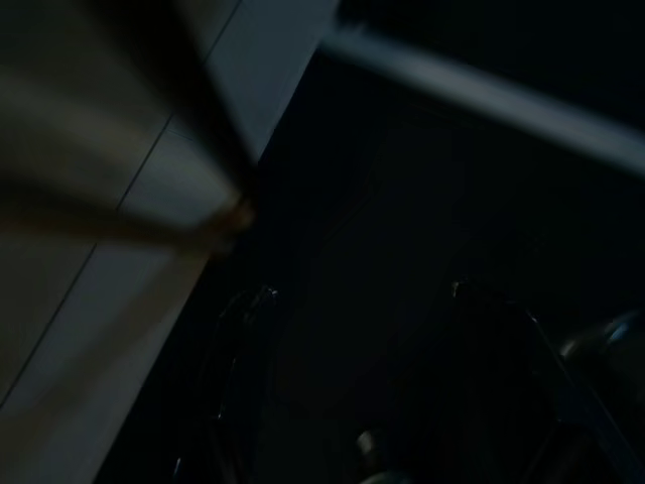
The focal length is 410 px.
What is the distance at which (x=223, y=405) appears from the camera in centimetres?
6.8

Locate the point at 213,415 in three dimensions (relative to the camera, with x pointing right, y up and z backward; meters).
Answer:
(-0.020, -0.030, -0.067)

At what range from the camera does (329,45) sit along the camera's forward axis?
30.03 inches

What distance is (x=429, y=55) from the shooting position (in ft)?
2.560

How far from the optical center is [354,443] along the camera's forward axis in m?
0.608

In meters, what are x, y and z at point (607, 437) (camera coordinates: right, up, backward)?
(0.042, -0.031, -0.063)

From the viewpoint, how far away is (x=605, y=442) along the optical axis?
2.45 inches

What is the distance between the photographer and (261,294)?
0.096 metres

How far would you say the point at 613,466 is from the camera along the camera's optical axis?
0.061m

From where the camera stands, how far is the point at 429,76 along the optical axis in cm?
77.1

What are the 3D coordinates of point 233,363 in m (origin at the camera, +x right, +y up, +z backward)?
(-0.019, -0.024, -0.077)

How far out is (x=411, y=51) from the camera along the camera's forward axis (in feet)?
2.554
